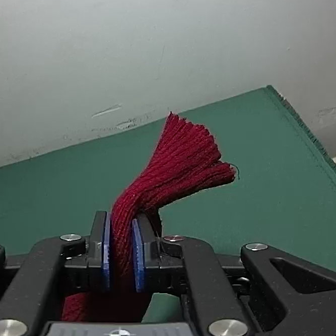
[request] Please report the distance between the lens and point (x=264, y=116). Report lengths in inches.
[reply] ~15.6 inches.
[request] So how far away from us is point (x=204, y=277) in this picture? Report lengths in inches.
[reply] ~3.2 inches.
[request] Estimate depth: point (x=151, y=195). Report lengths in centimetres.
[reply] ~13.4 centimetres.
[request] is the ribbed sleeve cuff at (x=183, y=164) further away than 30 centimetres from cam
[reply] No.
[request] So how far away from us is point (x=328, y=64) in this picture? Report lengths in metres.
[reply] ~0.470 metres.
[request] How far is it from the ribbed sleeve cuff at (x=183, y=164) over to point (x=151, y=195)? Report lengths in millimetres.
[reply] ~16 millimetres.
